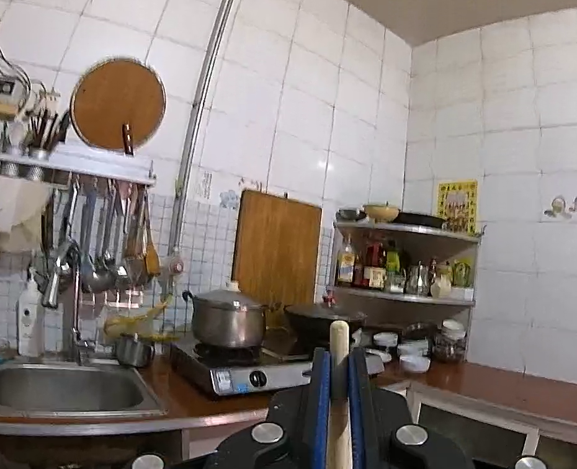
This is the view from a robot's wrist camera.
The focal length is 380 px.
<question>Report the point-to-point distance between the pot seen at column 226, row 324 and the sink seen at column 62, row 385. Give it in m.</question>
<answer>Roughly 0.54 m.</answer>
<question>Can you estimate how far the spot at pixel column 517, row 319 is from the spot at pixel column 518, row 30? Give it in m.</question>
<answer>Roughly 1.65 m.</answer>
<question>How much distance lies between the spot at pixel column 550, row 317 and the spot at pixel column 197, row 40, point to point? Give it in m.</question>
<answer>Roughly 2.00 m.</answer>
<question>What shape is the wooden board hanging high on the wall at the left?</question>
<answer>Round</answer>
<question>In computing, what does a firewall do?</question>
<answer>It monitors network traffic and blocks connections that break its security rules.</answer>
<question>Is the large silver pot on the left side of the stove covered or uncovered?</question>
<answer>Covered with a lid</answer>
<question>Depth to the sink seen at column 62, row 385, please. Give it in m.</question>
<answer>Roughly 0.88 m.</answer>
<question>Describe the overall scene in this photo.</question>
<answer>This is a kitchen corner with white tiled walls and a reddish-brown countertop. Cookware sits on a gas stove beside a metal sink, with utensils hanging on the left and bottles on corner shelves to the right. Dark gripper parts are visible at the bottom of the view.</answer>
